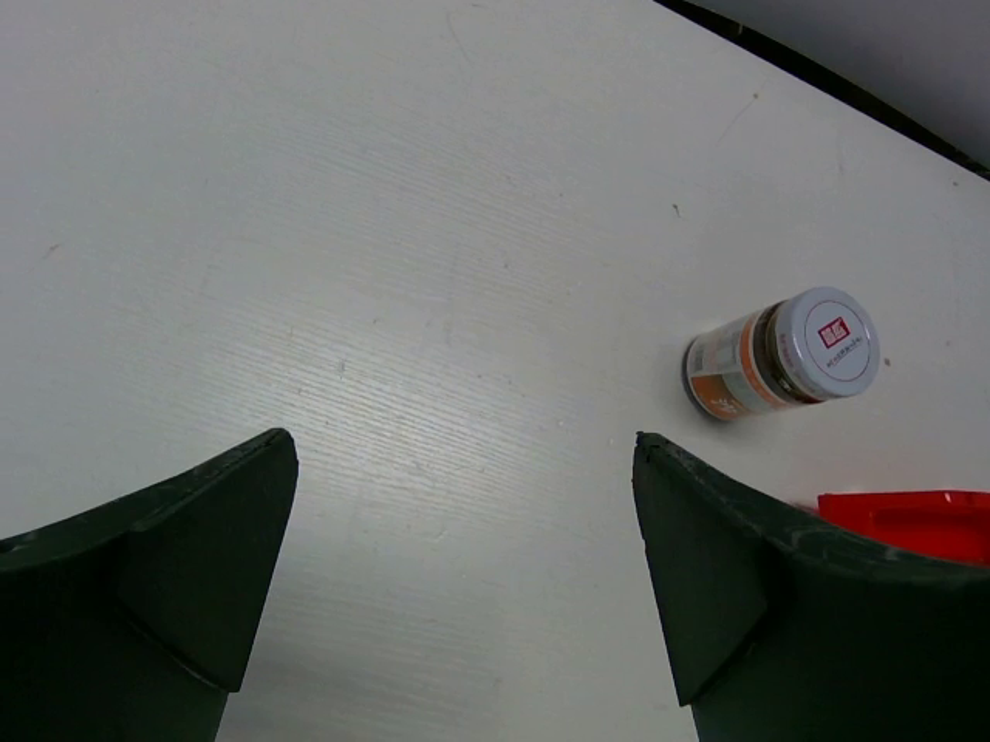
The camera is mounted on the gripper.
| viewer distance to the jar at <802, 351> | 31.4cm. |
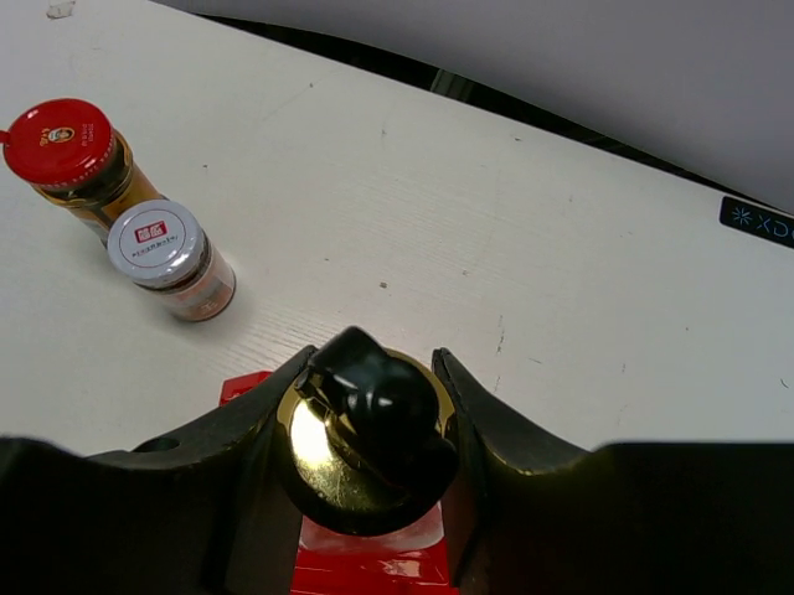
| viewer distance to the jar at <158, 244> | 32.7cm. |
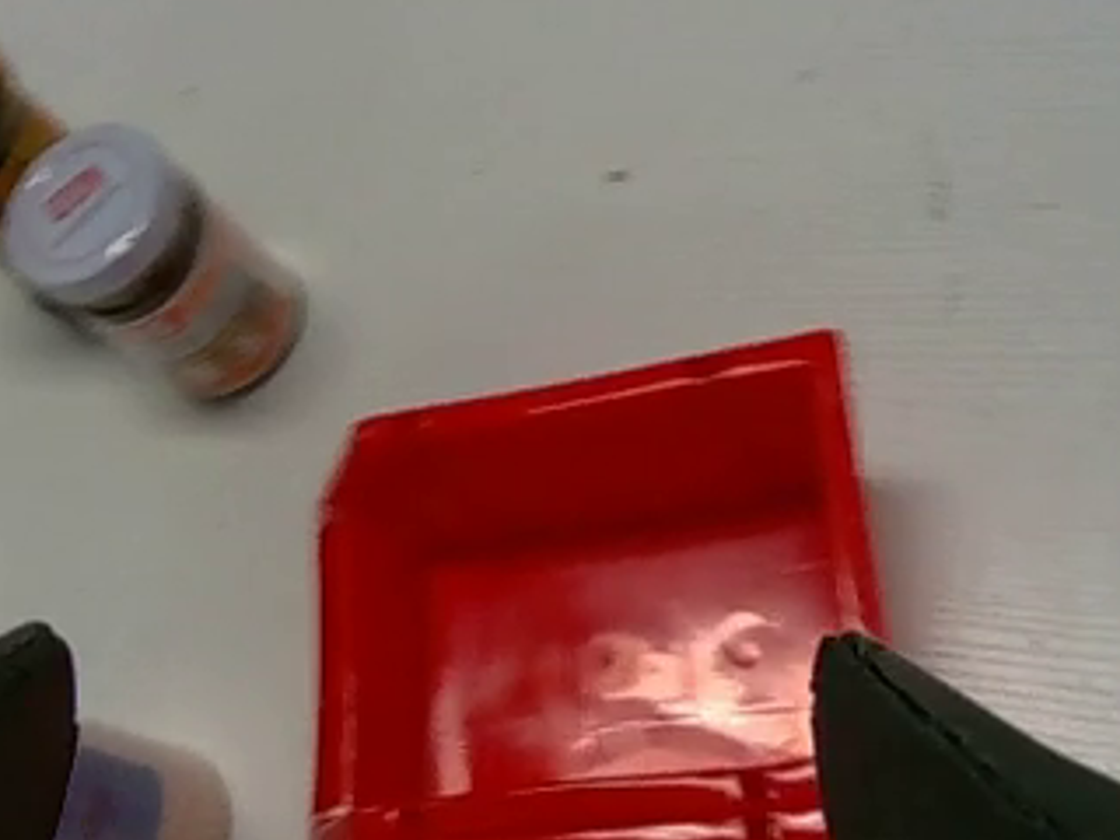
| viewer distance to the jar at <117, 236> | 43.8cm. |
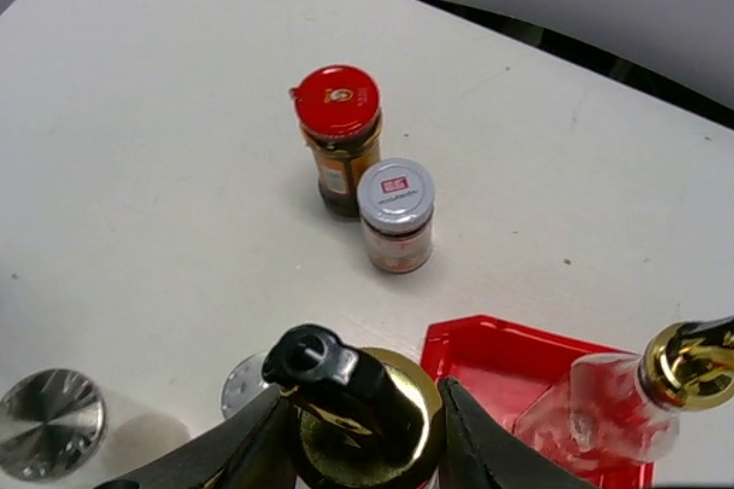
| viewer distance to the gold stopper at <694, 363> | 20.5cm. |
